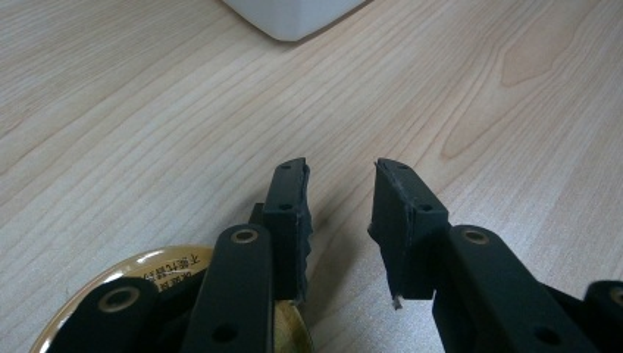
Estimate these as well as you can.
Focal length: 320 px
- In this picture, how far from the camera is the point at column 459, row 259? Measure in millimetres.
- 62 millimetres.
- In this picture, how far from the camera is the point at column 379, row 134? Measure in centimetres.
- 13.9 centimetres.
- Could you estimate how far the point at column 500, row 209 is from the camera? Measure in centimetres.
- 12.8 centimetres.
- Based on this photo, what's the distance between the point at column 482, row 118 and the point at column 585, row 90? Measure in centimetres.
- 6.4 centimetres.
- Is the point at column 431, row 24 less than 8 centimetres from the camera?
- No.
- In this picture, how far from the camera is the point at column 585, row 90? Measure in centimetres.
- 16.1 centimetres.
